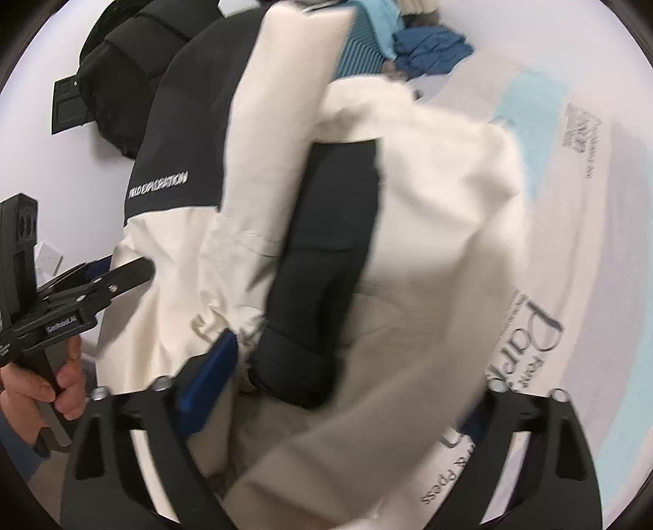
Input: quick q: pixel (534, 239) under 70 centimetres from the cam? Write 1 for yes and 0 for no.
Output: 1
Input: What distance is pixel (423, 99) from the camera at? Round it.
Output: Approximately 56 centimetres
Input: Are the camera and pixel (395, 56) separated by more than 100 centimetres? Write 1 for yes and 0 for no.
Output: 0
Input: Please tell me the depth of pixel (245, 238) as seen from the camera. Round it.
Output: Approximately 12 centimetres
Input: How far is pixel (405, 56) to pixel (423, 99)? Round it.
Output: Approximately 18 centimetres
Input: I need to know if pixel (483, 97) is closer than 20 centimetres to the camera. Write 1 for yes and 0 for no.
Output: 0
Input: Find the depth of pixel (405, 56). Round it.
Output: Approximately 54 centimetres
